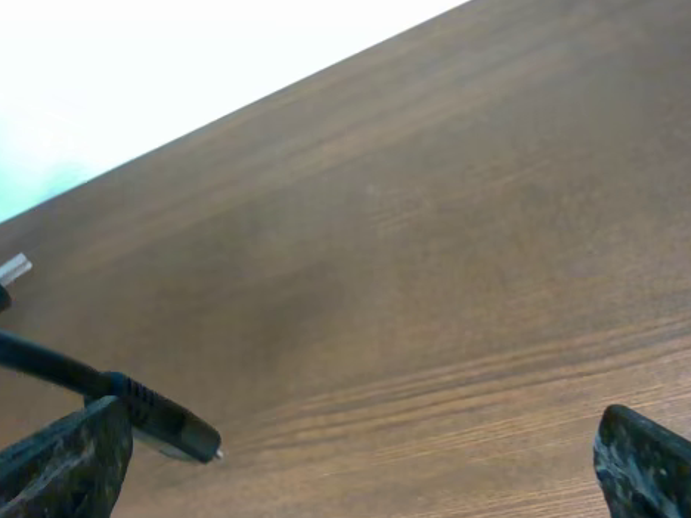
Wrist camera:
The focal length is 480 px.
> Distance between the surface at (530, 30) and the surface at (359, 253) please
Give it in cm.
~28.8 centimeters
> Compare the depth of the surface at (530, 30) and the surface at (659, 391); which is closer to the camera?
The surface at (659, 391)
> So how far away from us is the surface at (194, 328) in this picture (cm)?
~50.1 centimeters
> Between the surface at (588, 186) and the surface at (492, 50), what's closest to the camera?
The surface at (588, 186)
